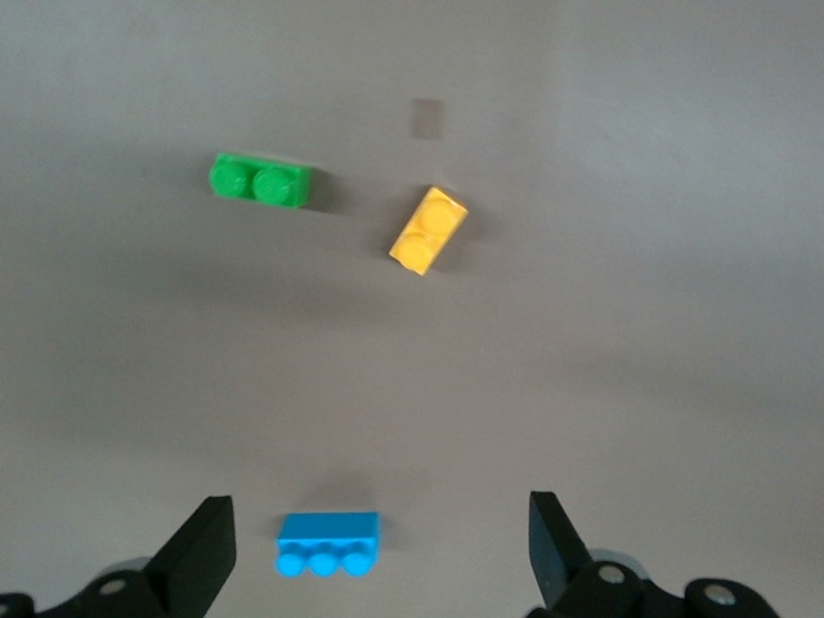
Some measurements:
[request] Which direction, left or right, should a viewer glance to move from the green brick at (273, 183) over to the block at (439, 215) in this picture?
[reply] right
[request] In a photo editor, should I drag the green brick at (273, 183) left or right to bring it horizontally closer to the block at (439, 215)?
[reply] right
